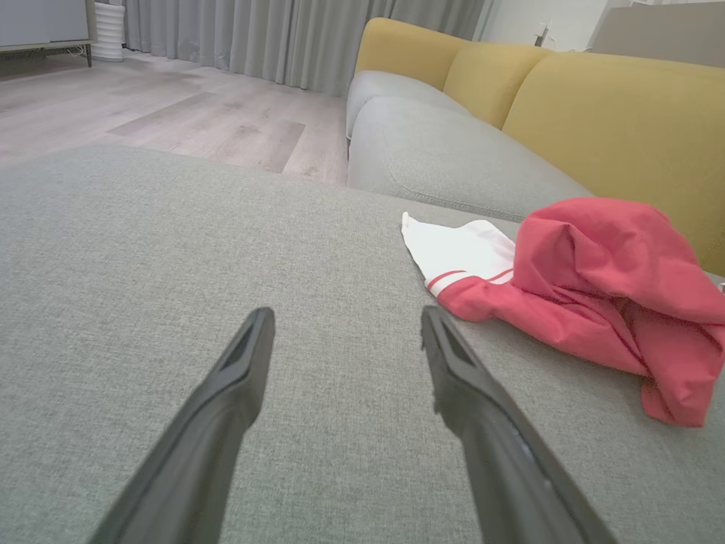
Operator: If I'm looking through this camera, how far away is the spot at pixel column 658, row 459? Measure in metres. No need to be exact.
Robot: approx. 0.21 metres
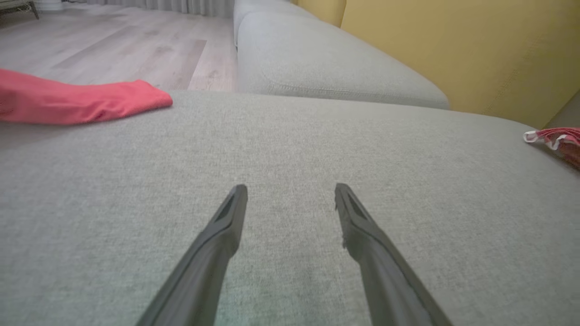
Operator: If I'm looking through this camera, how far away is the spot at pixel column 188, row 229? Measure in metres. No need to be exact.
Robot: approx. 0.13 metres
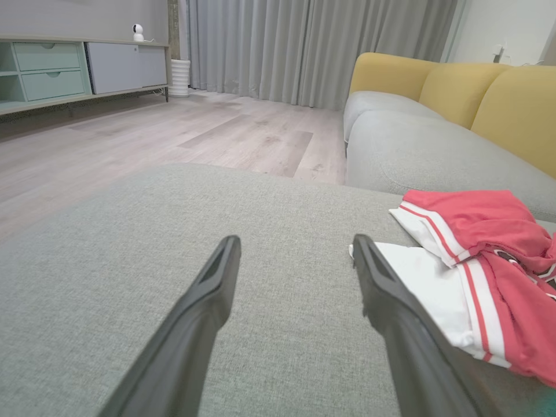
Operator: If I'm looking through this camera, how far away is the spot at pixel column 150, row 199? Measure in metres. No need to be exact.
Robot: approx. 0.37 metres
